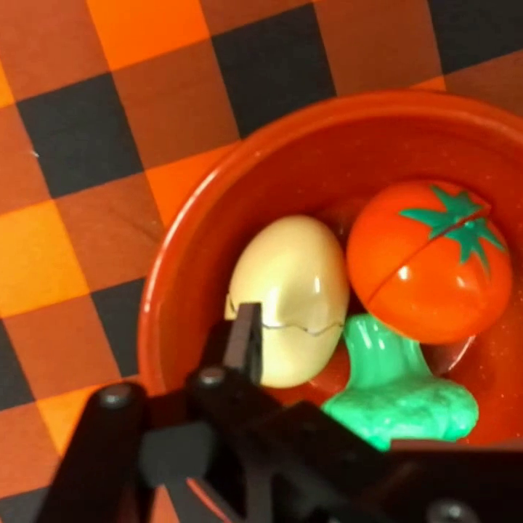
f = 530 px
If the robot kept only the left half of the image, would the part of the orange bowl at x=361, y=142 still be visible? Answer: no
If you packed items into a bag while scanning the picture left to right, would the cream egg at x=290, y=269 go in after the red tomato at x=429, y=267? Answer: no
